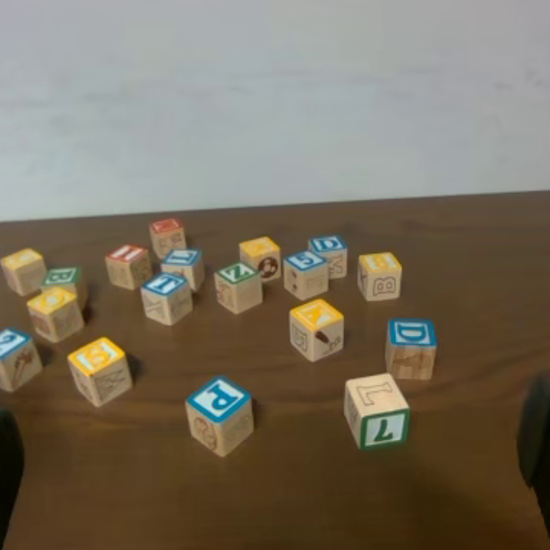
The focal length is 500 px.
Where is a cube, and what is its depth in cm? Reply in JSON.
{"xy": [375, 405], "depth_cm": 29.0}
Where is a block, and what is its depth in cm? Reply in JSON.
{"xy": [219, 404], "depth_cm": 29.5}
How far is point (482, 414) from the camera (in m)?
0.320
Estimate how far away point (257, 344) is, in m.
0.392
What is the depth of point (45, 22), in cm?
51.6
